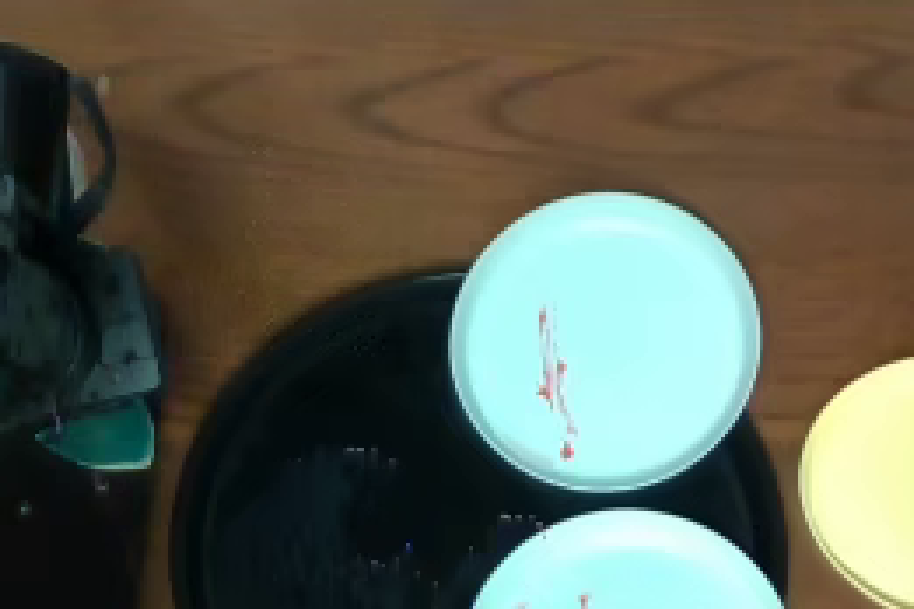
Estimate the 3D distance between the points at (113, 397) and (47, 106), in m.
0.139
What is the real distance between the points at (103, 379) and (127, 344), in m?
0.019
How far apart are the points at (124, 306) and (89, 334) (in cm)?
2.3
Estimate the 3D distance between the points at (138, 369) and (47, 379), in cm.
5.4
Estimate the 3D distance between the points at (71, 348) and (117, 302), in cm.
4.6
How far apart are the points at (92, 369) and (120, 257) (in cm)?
5.0
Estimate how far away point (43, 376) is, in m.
0.646
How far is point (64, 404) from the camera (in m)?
0.700
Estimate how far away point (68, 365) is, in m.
0.664
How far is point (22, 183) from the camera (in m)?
0.598
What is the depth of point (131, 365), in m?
0.697
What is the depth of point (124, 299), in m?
0.696
